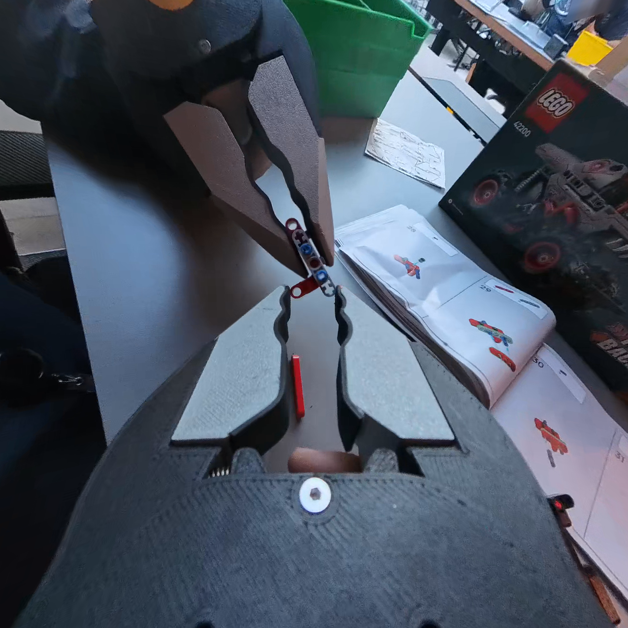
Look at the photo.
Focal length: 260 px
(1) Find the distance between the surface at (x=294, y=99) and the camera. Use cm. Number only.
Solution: 13.0
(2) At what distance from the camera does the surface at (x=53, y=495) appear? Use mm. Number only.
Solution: 186
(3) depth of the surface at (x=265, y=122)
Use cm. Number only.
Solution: 13.0
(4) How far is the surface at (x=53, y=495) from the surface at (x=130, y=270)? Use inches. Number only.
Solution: 6.7
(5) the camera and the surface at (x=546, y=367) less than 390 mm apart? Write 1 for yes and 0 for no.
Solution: 1
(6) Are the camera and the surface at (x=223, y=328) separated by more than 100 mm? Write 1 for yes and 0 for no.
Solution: 1
